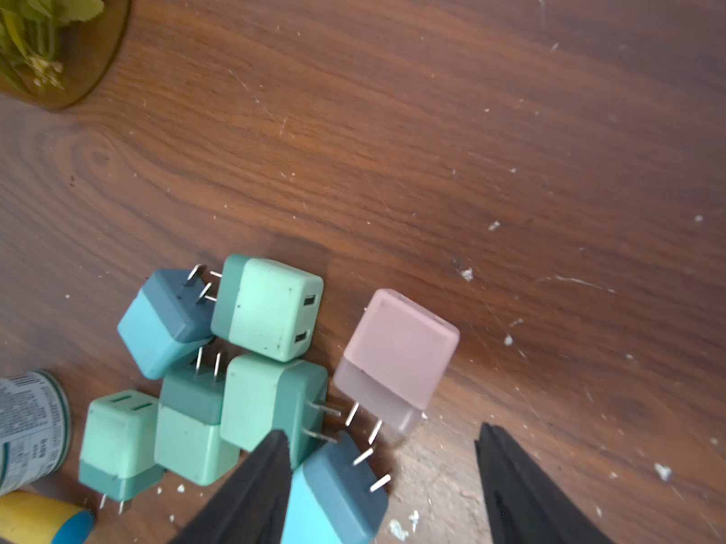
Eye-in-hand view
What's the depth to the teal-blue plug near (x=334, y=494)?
It's roughly 0.135 m from the lens.
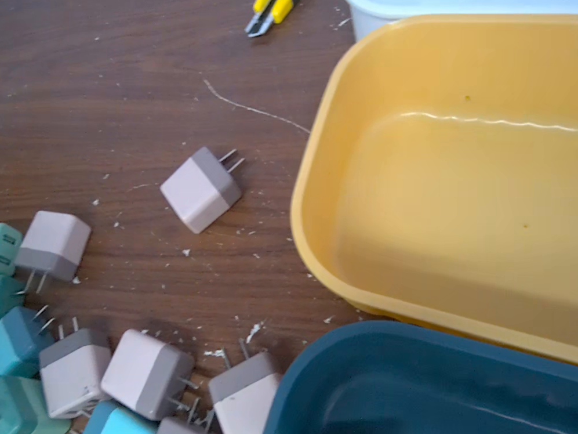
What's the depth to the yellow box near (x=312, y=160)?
It's roughly 0.234 m from the lens.
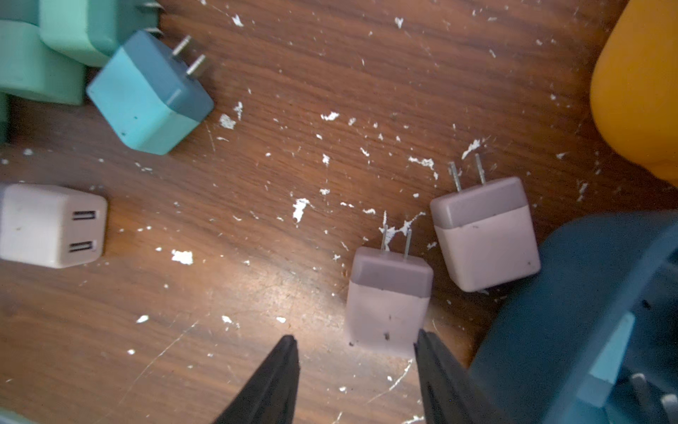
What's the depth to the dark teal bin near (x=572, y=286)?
It's roughly 0.097 m from the lens.
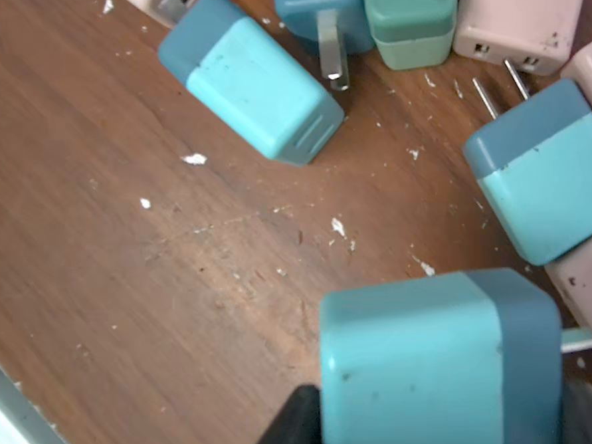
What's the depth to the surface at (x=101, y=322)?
It's roughly 0.202 m from the lens.
